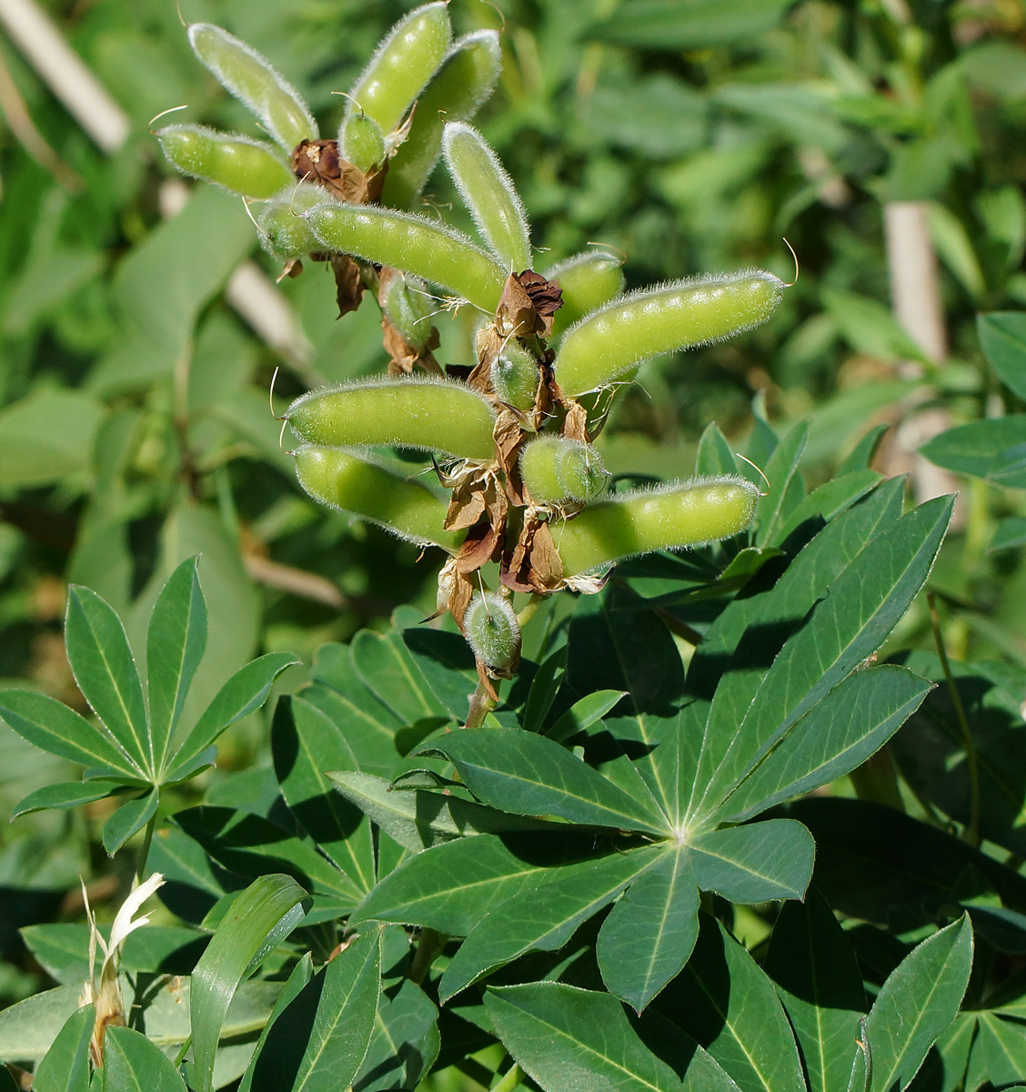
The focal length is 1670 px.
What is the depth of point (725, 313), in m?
0.29
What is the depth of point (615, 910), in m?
0.28
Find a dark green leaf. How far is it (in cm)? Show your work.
Pixel: (540, 779)
Edges: (433, 742), (665, 826)
Span in pixels = sqrt((665 - 433)**2 + (826 - 742)**2) = 247 px
Physical span ~ 4.2 cm
Depth = focal length * physical span / span in pixels = 1670 * 4.2 / 247 = 28.4 cm
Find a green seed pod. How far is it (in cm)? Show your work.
Pixel: (662, 324)
Edges: (556, 364), (780, 280)
Span in pixels = sqrt((780 - 556)**2 + (364 - 280)**2) = 239 px
Physical span ~ 4.2 cm
Depth = focal length * physical span / span in pixels = 1670 * 4.2 / 239 = 29.3 cm
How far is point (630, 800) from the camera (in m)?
0.30
